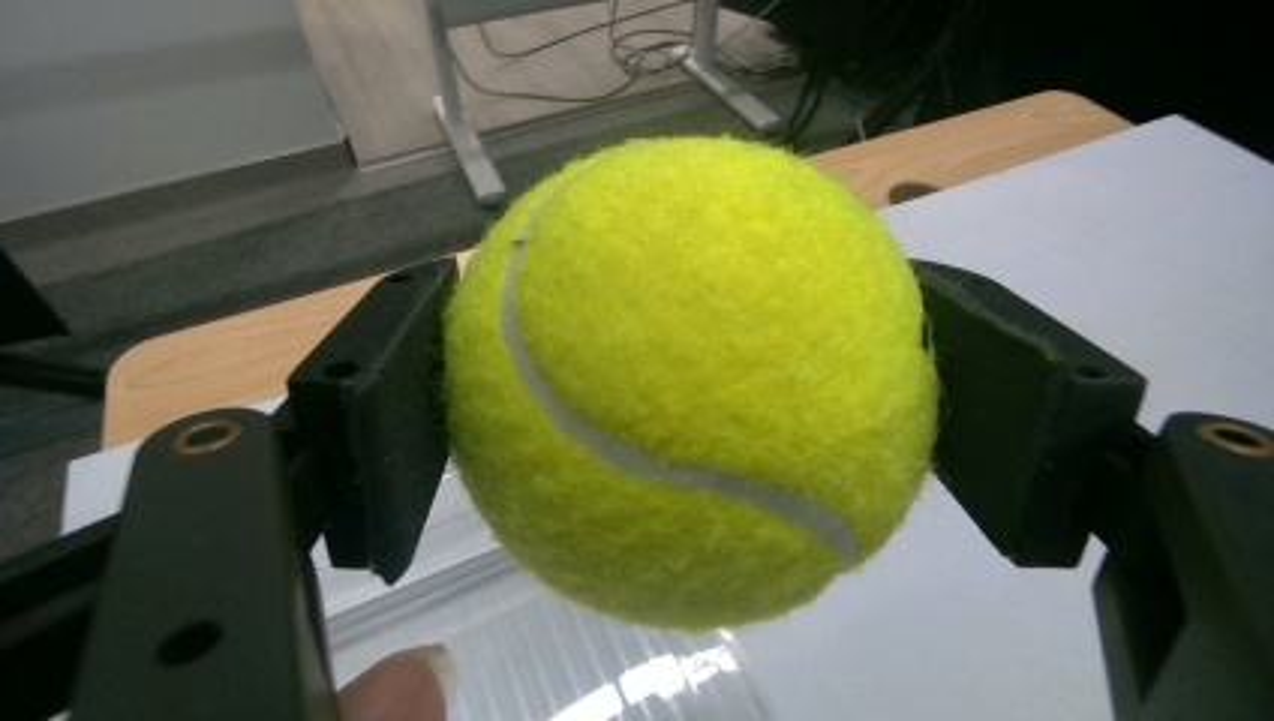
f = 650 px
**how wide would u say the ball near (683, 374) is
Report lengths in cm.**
That'd be about 6.9 centimeters.

